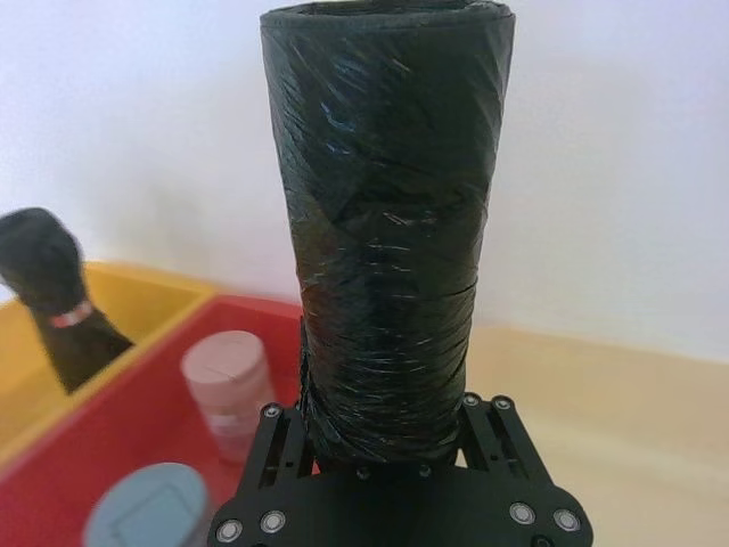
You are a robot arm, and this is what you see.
sensor-to-point x=219, y=198 distance (cm) ... 35.2
point x=693, y=211/point x=555, y=228 closer to camera ... point x=693, y=211
point x=79, y=478 depth value (cm) ... 27.0
distant one of point x=352, y=368, point x=125, y=124 ... point x=125, y=124
